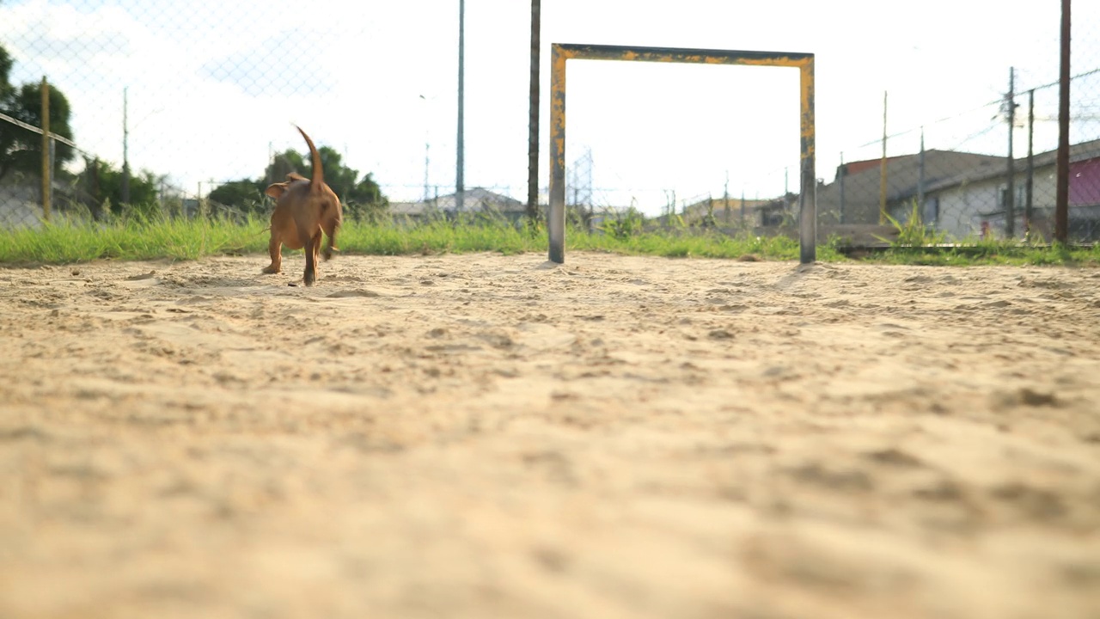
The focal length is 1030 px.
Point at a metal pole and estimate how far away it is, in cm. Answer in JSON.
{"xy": [558, 156], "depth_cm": 481.6}
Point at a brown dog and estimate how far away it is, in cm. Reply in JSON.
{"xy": [303, 216], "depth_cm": 374.2}
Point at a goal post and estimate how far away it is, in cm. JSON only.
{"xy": [679, 56], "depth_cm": 473.7}
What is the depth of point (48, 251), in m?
4.719
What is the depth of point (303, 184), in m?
3.822
